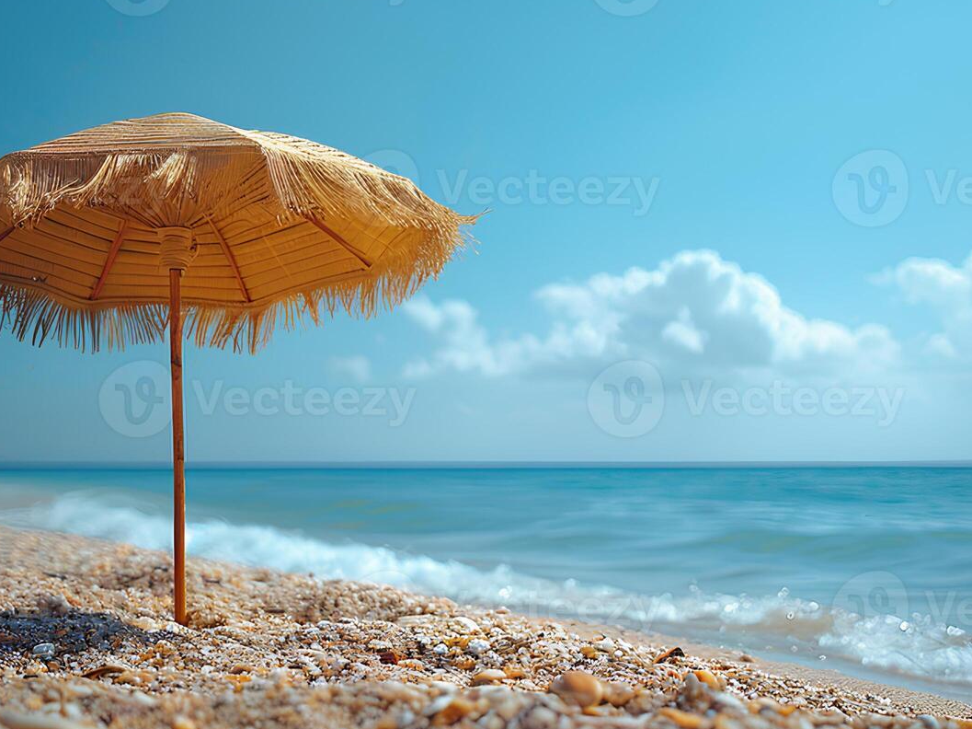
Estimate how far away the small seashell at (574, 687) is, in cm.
200.2
